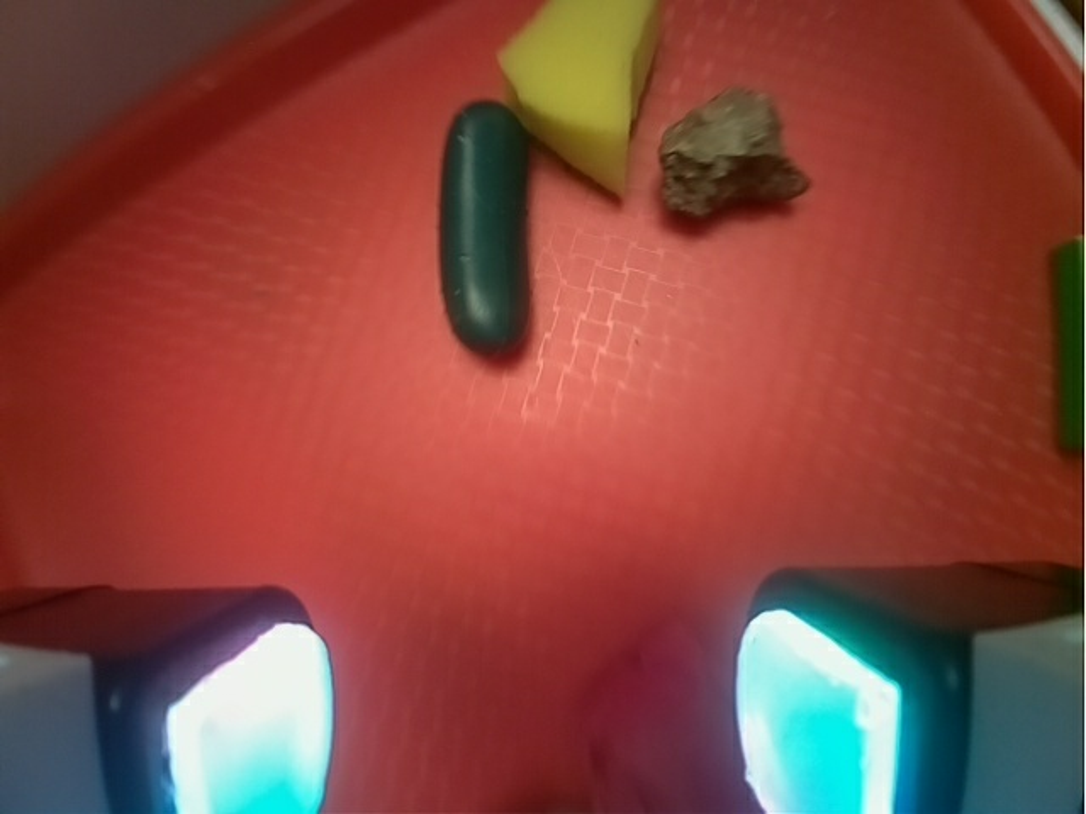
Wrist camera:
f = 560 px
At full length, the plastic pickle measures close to 7 centimeters.
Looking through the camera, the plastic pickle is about 15 centimeters away.
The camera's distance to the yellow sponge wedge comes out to 14 centimeters.
